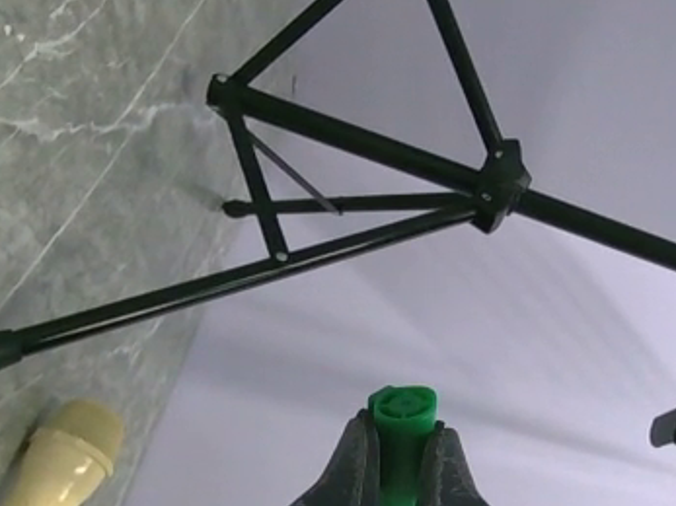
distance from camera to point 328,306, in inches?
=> About 35.0 in.
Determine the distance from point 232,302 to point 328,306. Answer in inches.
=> About 4.2 in.
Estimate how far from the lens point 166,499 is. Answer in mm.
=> About 790 mm.
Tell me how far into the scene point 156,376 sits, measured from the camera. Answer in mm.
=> About 716 mm.
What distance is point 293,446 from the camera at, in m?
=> About 0.822 m.
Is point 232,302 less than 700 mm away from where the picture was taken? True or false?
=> False.
